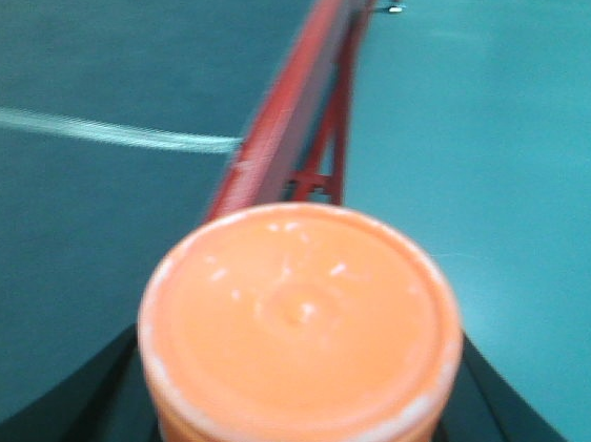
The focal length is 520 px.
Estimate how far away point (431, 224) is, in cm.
165.7
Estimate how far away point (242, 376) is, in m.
0.078
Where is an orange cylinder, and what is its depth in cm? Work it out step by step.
Pixel: (298, 325)
Edge pixels: (139, 342), (462, 342)
Apparent span = 462 − 139 = 323 px
Real span ≈ 5.2 cm
Depth = focal length × real span ÷ apparent span = 520 × 5.2 ÷ 323 = 8.4 cm
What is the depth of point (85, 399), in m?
0.088
